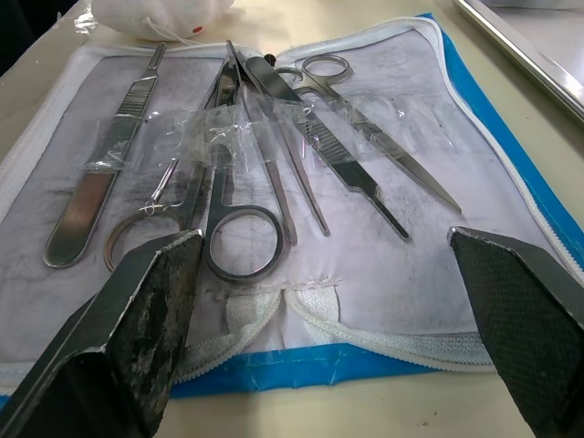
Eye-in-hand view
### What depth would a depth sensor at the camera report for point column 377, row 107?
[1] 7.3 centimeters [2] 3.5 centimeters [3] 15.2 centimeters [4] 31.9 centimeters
[3] 15.2 centimeters

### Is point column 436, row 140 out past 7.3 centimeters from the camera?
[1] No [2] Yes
[2] Yes

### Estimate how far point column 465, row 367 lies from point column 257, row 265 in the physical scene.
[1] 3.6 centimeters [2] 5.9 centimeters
[2] 5.9 centimeters

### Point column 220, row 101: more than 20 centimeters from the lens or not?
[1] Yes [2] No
[2] No

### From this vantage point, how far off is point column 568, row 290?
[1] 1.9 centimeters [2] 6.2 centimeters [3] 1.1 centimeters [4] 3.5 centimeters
[2] 6.2 centimeters

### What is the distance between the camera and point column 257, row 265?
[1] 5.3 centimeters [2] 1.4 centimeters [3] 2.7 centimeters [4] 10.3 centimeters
[4] 10.3 centimeters

